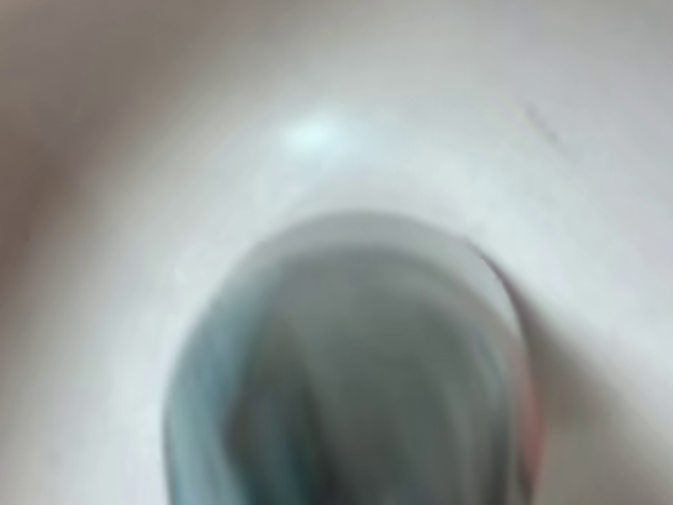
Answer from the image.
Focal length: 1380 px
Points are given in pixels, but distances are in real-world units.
The distance of pixel x=660, y=433 from pixel x=464, y=242 is about 3.9 cm.
In camera coordinates, pixel x=544, y=192 has a depth of 20.0 cm.
In camera coordinates, pixel x=464, y=242 has a depth of 20.5 cm.
Relative to the camera, pixel x=314, y=28 sits at a depth of 19.2 cm.
Along the camera's viewing axis, pixel x=660, y=433 is 19.6 cm out.
From the lens, pixel x=385, y=51 is about 19.5 cm away.
